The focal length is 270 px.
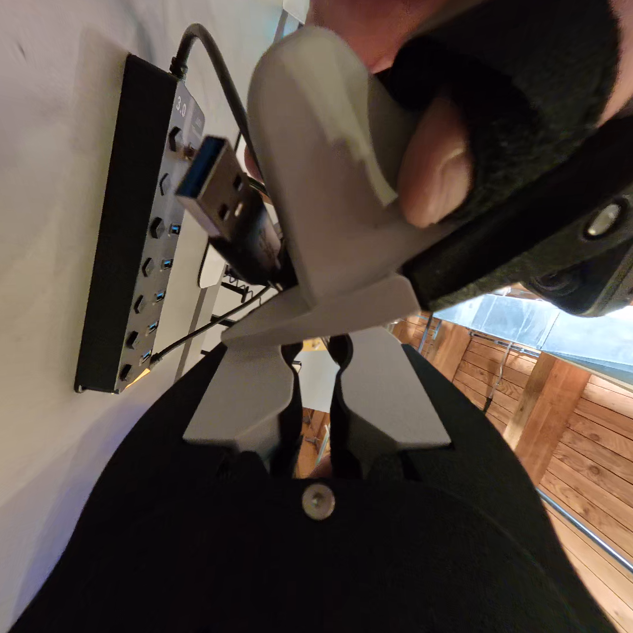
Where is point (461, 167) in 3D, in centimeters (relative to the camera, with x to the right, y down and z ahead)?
(2.5, -2.6, 4.7)

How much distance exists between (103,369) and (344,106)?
175 mm

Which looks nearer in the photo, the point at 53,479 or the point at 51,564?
the point at 53,479

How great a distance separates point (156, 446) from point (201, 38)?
0.17m

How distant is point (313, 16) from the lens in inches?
2.99

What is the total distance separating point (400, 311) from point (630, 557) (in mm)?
2874

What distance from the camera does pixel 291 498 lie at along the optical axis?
0.05m

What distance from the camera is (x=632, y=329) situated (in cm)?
129.2

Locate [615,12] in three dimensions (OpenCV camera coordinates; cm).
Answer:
(3.7, -3.8, 3.4)

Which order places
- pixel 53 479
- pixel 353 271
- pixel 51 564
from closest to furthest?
pixel 353 271
pixel 53 479
pixel 51 564

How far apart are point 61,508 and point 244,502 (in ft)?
0.74

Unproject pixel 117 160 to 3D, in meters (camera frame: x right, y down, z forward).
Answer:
(-0.090, -0.071, 0.122)

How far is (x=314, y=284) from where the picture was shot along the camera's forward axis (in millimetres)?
64

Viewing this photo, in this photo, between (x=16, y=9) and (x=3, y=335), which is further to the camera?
(x=3, y=335)

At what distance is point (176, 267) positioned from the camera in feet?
0.85

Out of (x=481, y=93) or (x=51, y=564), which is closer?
(x=481, y=93)

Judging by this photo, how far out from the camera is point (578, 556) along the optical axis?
185.7cm

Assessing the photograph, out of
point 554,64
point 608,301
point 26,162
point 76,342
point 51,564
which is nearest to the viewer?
point 554,64

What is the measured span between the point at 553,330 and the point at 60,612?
7.133ft

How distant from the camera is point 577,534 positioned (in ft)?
6.18

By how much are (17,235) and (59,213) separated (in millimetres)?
19

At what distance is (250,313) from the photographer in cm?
8.8

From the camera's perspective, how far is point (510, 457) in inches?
2.40
